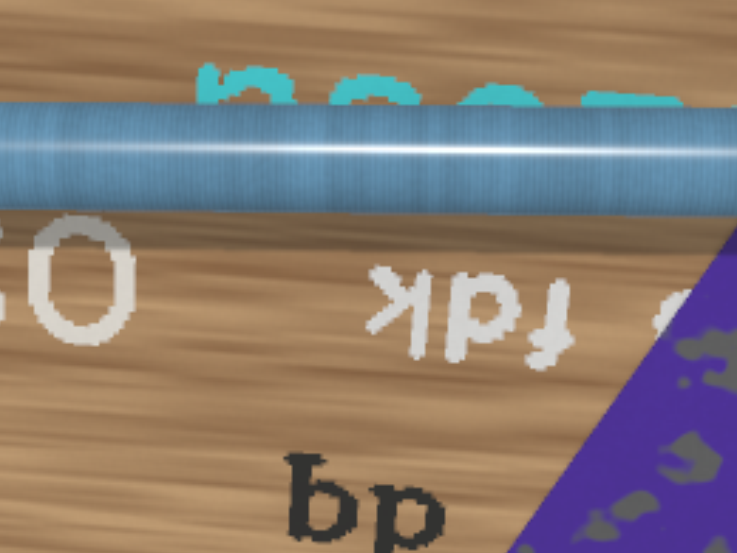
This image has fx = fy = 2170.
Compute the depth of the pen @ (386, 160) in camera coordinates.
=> Roughly 193 mm
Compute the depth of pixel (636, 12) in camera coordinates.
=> Roughly 197 mm
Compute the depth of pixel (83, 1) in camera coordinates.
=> Roughly 198 mm
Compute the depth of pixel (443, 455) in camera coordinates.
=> Roughly 217 mm
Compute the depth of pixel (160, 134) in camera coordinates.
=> Roughly 194 mm
